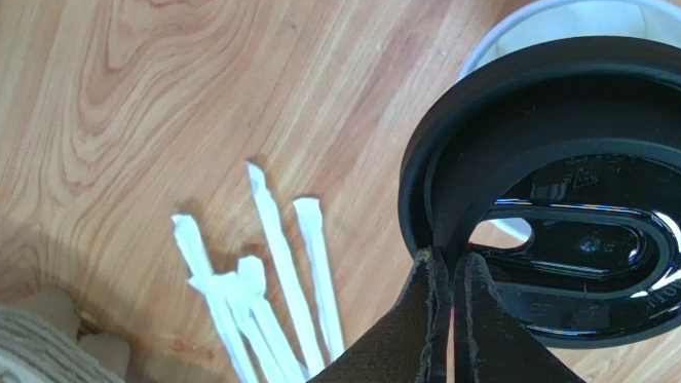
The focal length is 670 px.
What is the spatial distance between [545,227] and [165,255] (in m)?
0.270

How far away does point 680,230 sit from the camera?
5.37 inches

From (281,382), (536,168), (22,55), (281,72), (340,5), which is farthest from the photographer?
(281,382)

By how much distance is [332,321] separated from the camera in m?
0.372

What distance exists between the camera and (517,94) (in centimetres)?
13.5

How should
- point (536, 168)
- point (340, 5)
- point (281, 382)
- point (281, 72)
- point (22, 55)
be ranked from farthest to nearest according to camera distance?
point (281, 382), point (22, 55), point (281, 72), point (340, 5), point (536, 168)

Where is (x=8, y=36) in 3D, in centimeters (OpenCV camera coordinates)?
(-14.6, -7.0, 32.6)

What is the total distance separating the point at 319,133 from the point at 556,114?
0.197 meters

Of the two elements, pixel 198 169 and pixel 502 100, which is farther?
pixel 198 169

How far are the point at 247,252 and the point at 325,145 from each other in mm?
80

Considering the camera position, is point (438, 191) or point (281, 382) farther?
point (281, 382)

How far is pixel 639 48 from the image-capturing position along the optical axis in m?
0.126

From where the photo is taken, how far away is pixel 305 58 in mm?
300

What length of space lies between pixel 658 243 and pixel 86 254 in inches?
12.73

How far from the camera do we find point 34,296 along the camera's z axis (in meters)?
0.394

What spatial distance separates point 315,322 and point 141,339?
109 mm

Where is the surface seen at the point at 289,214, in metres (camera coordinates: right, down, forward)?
(-0.024, 0.011, 0.345)

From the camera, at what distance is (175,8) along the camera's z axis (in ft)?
0.989

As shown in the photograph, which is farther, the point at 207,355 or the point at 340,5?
the point at 207,355

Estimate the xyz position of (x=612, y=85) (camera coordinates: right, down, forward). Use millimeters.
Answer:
(55, -22, 128)

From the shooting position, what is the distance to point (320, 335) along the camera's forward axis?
38.0 centimetres

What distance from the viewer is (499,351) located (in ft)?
0.284

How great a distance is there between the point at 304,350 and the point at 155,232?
102 millimetres
